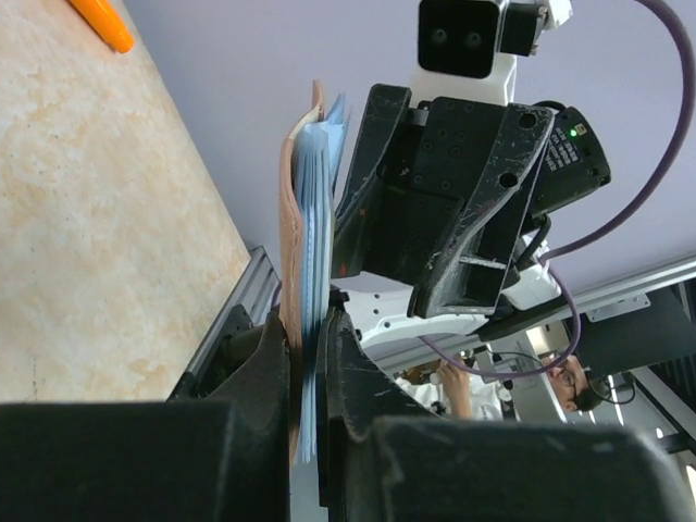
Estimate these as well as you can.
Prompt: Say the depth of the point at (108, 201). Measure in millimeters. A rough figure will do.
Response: about 435 millimeters

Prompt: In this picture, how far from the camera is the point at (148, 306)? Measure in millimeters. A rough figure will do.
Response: about 439 millimeters

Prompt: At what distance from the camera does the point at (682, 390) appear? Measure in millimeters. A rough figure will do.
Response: about 4172 millimeters

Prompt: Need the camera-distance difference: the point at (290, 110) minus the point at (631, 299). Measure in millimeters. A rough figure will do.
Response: about -195 millimeters

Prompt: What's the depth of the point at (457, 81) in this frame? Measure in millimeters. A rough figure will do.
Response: about 263 millimeters

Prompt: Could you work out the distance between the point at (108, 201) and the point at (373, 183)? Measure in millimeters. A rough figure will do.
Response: about 319 millimeters

